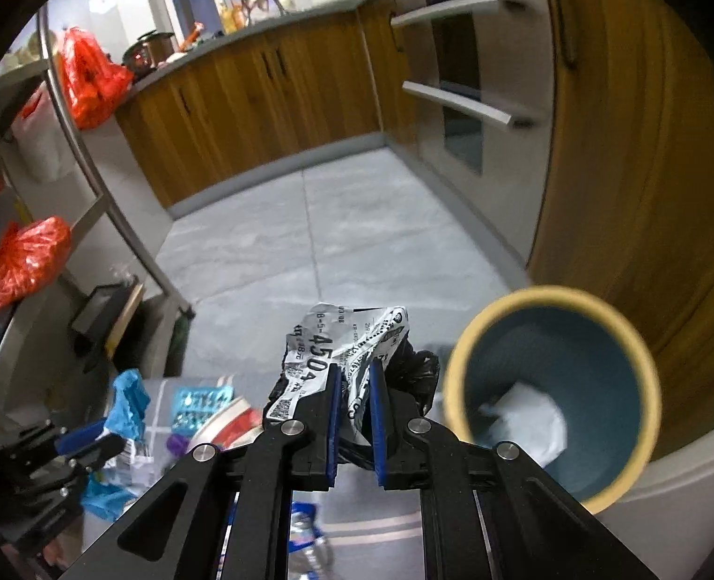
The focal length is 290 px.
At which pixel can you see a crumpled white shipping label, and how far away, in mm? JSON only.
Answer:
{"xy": [342, 348], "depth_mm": 148}

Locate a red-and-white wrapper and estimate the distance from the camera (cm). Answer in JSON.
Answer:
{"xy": [235, 420], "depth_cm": 26.9}

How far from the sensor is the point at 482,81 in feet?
1.328

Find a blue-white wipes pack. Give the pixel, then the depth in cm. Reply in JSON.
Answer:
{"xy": [310, 544], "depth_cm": 17.4}

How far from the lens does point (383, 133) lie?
4.189ft

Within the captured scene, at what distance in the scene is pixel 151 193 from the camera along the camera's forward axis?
1160mm

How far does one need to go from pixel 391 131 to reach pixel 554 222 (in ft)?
3.230

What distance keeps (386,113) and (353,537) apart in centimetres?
137.6

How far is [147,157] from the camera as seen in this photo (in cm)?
104.1

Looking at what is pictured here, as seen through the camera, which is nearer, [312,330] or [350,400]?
[350,400]

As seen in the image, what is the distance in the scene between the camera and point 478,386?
39.3cm

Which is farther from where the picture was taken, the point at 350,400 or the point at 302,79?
the point at 302,79

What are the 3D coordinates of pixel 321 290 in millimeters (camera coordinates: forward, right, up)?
(746, -91, 0)

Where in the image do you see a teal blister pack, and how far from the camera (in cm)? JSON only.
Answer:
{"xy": [202, 404], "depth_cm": 30.7}

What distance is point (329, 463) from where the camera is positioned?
67mm

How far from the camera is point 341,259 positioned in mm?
813

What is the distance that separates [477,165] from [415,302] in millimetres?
354

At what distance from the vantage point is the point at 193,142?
3.543 feet

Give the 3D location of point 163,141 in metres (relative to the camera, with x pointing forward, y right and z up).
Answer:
(1.019, -0.926, 0.727)

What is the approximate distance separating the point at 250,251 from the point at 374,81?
0.942 metres

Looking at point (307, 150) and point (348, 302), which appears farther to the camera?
point (307, 150)
